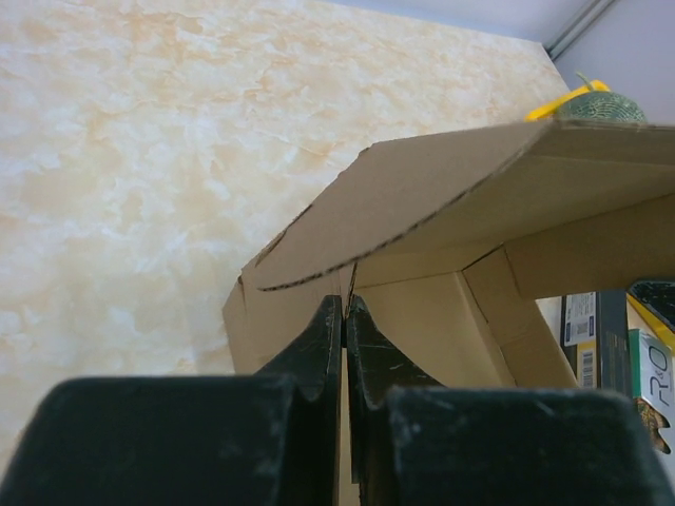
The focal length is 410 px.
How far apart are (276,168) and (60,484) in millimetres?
387

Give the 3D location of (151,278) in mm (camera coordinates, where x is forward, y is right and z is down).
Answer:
(310, -145, 19)

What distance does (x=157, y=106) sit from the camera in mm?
377

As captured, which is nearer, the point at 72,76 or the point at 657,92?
the point at 72,76

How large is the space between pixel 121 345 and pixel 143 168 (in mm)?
150

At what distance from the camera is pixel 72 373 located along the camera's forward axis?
10.45 inches

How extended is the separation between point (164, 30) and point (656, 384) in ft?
2.048

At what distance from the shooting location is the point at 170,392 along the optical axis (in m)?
0.034

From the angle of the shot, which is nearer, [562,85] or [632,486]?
[632,486]

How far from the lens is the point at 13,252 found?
0.282 m

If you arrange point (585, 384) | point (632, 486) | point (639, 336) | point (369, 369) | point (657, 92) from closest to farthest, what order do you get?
point (632, 486)
point (369, 369)
point (585, 384)
point (639, 336)
point (657, 92)

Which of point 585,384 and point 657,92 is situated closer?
point 585,384

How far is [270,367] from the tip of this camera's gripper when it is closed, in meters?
0.067

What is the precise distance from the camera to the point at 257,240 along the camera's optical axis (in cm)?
36.0

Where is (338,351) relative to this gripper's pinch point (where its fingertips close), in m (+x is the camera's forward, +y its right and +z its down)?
(-0.054, -0.002, 0.004)

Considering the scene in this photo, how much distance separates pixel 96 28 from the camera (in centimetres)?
38.7

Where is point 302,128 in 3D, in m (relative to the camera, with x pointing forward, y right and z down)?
(0.436, -0.043, -0.133)

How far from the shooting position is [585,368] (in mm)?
404

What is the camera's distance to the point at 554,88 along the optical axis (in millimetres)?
705

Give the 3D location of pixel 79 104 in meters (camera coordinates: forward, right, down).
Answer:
(0.347, -0.224, -0.127)

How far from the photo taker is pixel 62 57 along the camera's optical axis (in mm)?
360

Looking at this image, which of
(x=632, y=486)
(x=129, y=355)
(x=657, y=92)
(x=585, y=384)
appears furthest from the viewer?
(x=657, y=92)

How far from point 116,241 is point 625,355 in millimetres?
480

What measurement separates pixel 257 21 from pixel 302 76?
0.292 feet

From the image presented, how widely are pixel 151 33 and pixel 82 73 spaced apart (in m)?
0.088

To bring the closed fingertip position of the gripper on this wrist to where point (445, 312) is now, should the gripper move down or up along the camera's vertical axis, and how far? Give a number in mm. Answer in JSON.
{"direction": "down", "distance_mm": 37}

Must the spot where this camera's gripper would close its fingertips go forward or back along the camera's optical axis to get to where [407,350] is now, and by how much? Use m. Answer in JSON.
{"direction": "forward", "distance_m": 0.214}
